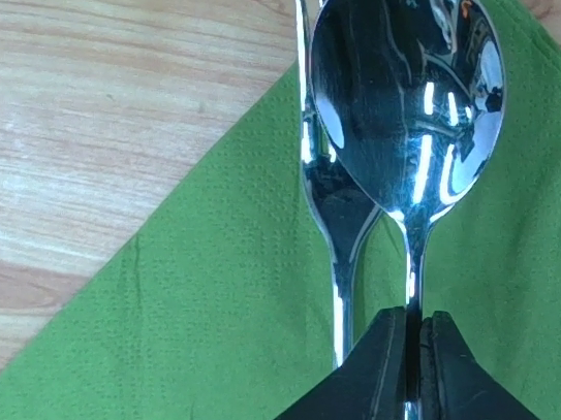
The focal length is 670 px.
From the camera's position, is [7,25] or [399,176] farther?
[7,25]

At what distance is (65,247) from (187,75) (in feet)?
0.189

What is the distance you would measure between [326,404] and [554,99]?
3.92 inches

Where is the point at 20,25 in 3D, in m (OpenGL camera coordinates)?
(-0.064, 0.046, -0.187)

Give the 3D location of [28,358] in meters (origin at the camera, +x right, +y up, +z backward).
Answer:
(-0.068, -0.042, -0.198)

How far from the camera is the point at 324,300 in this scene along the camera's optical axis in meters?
0.174

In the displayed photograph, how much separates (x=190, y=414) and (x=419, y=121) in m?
0.108

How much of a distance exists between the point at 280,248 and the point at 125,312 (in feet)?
0.155

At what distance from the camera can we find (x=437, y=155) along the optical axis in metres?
0.130

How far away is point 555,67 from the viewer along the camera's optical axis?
0.498ft

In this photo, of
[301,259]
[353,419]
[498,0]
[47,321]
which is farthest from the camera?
[47,321]

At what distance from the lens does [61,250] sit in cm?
19.3

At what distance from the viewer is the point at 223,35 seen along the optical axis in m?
0.173

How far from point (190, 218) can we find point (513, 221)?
3.27 inches

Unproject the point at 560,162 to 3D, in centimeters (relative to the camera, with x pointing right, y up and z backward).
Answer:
(6.7, 1.2, -15.2)

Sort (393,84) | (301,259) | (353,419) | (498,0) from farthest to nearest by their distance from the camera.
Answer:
1. (301,259)
2. (498,0)
3. (393,84)
4. (353,419)

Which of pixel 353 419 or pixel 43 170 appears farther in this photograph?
pixel 43 170

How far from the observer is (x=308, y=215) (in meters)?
0.172

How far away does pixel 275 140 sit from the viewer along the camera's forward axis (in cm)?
17.2

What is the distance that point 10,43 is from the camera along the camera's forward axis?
0.617ft

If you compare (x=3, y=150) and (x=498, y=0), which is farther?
(x=3, y=150)

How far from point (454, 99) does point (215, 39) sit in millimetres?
70

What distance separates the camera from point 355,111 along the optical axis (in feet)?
0.438
